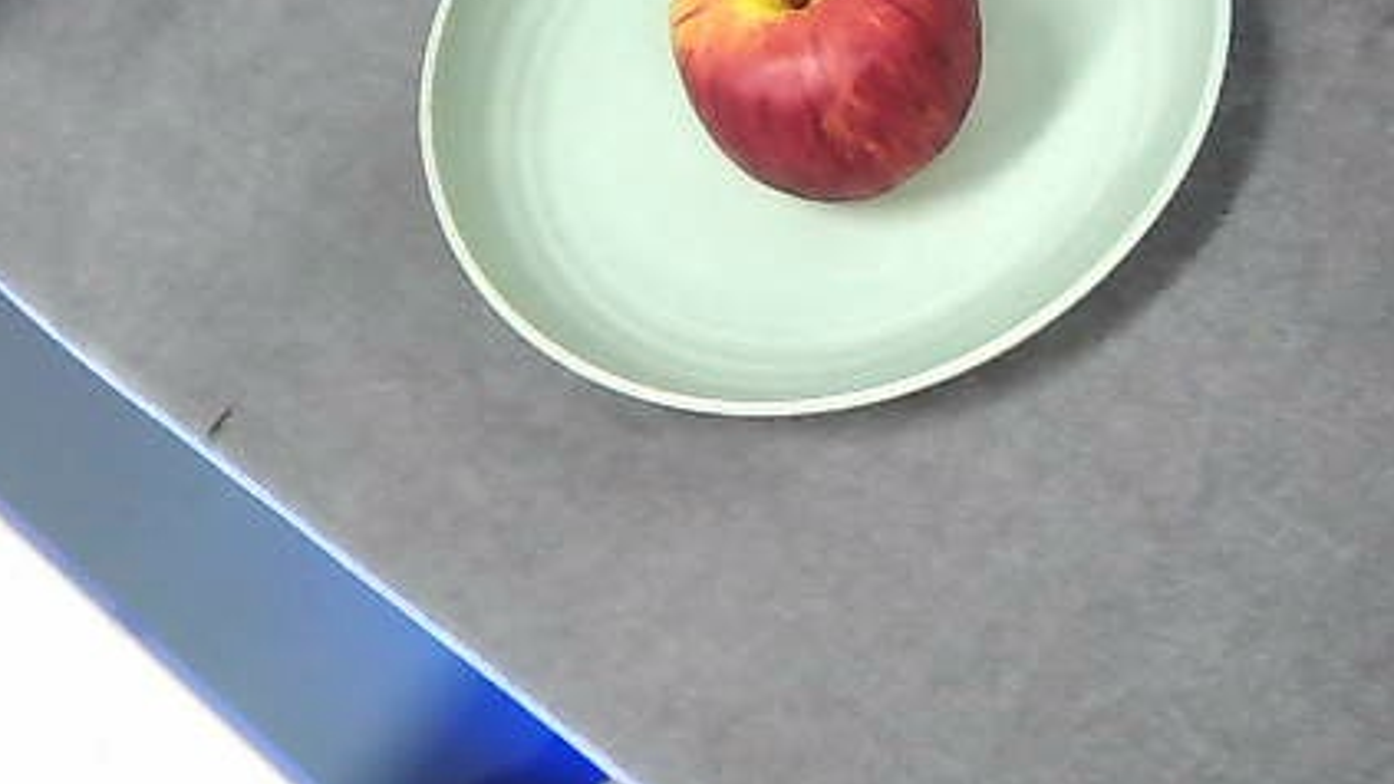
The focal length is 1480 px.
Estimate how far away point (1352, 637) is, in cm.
31.7
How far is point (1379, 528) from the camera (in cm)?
32.3
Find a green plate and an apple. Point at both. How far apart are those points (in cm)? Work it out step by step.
Green plate: at (617, 192), depth ≈ 39.8 cm
Apple: at (828, 24), depth ≈ 32.3 cm
Offset across the image ≈ 5.1 cm
Depth offset = 39.8 - 32.3 = 7.5 cm
Total distance = √(offset across the image² + depth offset²) = √(5.1² + 7.5²) = 9.1 cm
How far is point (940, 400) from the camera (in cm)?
35.8
